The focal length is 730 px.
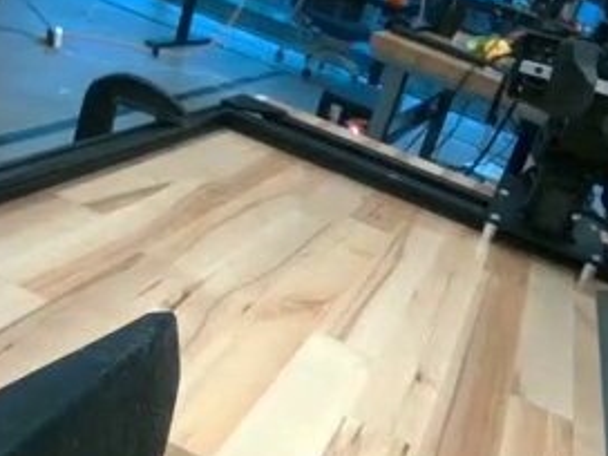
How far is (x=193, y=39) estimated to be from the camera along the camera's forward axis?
5.118m

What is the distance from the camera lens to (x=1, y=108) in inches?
124.77

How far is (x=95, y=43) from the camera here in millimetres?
4591

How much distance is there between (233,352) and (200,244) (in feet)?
0.435

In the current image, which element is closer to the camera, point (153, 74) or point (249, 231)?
point (249, 231)

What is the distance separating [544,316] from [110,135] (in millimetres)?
412

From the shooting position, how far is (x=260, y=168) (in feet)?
2.396

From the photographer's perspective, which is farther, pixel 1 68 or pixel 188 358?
pixel 1 68

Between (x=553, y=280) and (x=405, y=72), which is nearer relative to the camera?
(x=553, y=280)

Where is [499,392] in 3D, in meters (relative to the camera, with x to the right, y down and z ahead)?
(0.129, 0.108, 0.470)

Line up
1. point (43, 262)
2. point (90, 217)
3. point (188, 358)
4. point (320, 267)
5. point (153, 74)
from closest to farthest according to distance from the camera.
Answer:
point (188, 358), point (43, 262), point (90, 217), point (320, 267), point (153, 74)

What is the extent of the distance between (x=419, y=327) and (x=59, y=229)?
0.258 metres

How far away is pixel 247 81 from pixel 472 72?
287.0 cm

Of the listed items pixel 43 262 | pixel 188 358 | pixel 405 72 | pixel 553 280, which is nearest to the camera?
pixel 188 358

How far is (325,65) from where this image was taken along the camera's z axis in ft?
16.750

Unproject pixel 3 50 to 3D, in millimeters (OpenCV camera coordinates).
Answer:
(-1570, -934, 3895)

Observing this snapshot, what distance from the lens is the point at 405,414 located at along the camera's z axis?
420 millimetres

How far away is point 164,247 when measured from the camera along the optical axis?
1.707 ft

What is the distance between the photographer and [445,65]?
2000 mm

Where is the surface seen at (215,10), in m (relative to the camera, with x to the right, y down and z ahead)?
(-0.619, -1.550, 5.183)

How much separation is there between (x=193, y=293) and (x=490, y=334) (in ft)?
0.748

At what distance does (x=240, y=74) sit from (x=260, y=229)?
428.8cm

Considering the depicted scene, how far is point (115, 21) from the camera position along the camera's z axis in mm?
5091
